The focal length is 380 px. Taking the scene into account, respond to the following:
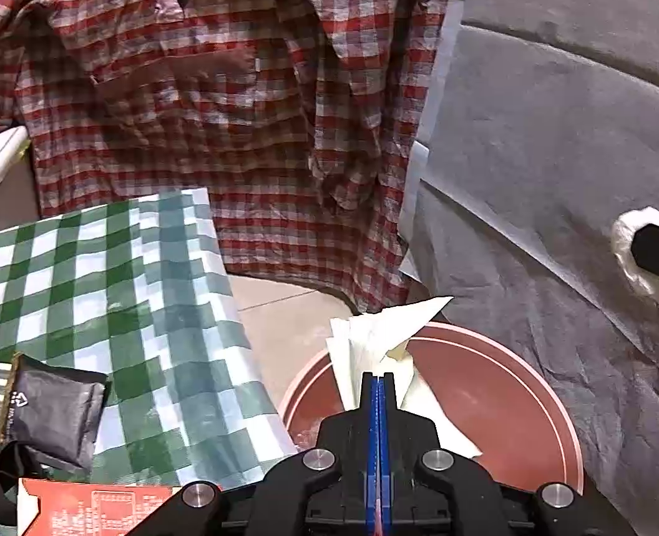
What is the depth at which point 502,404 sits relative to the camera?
331mm

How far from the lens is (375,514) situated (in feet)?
0.217

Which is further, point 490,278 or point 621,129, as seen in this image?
point 490,278

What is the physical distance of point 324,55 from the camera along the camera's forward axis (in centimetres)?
42.0

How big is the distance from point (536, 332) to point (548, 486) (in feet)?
1.014

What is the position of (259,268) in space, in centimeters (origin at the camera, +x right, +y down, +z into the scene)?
(-13.8, 0.1, 74.8)

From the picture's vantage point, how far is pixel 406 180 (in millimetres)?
476

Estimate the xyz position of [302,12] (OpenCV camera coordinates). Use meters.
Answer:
(-0.044, -0.319, 0.405)

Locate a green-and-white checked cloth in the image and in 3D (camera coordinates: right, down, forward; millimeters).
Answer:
(85, 280), at (-224, 8, 299)

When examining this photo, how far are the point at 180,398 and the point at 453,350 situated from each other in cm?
24.4

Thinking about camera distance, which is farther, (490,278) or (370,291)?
(370,291)

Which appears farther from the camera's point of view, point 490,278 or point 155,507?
point 490,278

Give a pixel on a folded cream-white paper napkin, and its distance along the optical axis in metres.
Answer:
(378, 326), 0.161 metres

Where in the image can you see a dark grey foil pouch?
[53,410]

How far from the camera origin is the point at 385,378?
0.118 m

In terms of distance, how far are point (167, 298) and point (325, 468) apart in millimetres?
252

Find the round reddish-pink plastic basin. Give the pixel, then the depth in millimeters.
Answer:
(508, 380), 321 millimeters

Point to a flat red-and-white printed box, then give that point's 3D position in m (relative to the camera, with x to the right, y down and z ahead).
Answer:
[90, 517], at (-0.117, 0.112, 0.125)

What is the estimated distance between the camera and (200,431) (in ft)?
0.698

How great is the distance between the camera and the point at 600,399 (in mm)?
265

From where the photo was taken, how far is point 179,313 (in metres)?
0.281

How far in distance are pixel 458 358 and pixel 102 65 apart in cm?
69.4
